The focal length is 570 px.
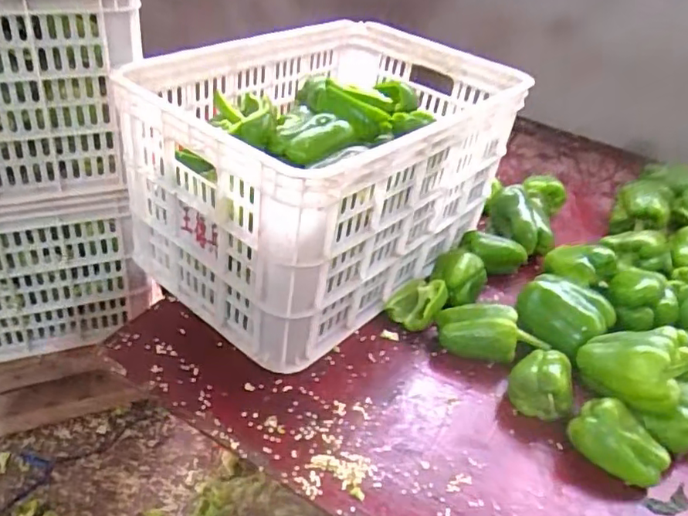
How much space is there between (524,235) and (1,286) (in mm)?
829

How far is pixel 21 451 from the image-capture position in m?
0.952

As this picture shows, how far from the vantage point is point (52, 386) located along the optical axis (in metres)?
0.991

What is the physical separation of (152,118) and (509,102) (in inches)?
18.66

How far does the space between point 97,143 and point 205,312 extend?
27.6cm

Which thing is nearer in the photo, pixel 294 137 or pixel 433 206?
pixel 294 137

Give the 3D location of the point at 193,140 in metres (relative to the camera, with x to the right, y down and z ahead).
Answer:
(-0.165, -0.128, 0.615)

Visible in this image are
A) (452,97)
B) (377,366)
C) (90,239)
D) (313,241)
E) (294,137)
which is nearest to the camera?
(313,241)

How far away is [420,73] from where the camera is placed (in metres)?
0.927

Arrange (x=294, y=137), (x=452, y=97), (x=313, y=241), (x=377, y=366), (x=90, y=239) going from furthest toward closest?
1. (x=452, y=97)
2. (x=90, y=239)
3. (x=377, y=366)
4. (x=294, y=137)
5. (x=313, y=241)

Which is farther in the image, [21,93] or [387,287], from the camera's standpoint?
[387,287]

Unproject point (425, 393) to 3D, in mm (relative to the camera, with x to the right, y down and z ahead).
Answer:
(100, 168, 724)

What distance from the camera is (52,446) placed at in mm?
968

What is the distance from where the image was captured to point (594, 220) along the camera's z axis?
1319mm

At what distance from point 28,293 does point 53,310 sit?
0.052 m

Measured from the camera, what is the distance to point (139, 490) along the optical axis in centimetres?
93.0

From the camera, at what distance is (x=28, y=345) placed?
2.963ft

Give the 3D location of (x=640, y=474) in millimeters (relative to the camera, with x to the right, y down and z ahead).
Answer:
(324, 237, 655)

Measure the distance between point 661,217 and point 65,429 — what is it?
3.582 ft

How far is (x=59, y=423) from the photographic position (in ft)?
3.257

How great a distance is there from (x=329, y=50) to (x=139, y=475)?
77.7 cm

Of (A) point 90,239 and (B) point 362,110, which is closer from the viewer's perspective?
(B) point 362,110

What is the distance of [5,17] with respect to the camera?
638 mm
